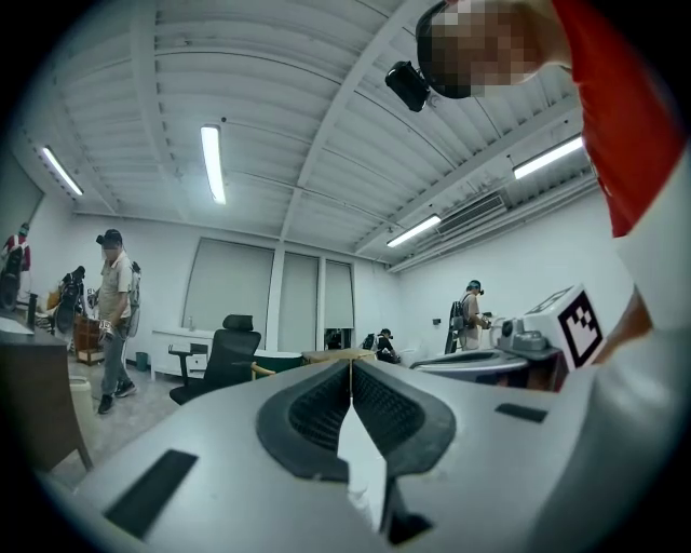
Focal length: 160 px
If you stretched a string from the surface at (363, 229) straight to the surface at (256, 238), how long would it be, in meters? Round it. Digits only.
Answer:
2.2
I want to know how far the surface at (314, 159) is from the surface at (240, 310). (Unit: meters) Round it. Digits only.
Answer:
2.7
Find the distance between the surface at (363, 229) and the camera. (Unit: meters) Round it. Digits only.
Answer:
3.1
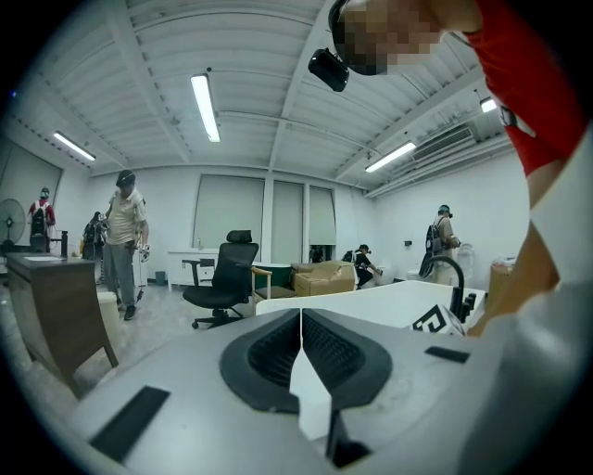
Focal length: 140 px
If you stretched a string from the surface at (308, 147) straight to the surface at (278, 247), how long would it be, in meters? Round it. Digits only.
Answer:
2.2
I want to know how far the surface at (222, 253) is from the surface at (309, 278). (Unit: meters) Round it. Digits only.
Answer:
1.2
Find the distance between the surface at (309, 278) and the camera. (Unit: meters) Round it. Digits only.
Answer:
2.0
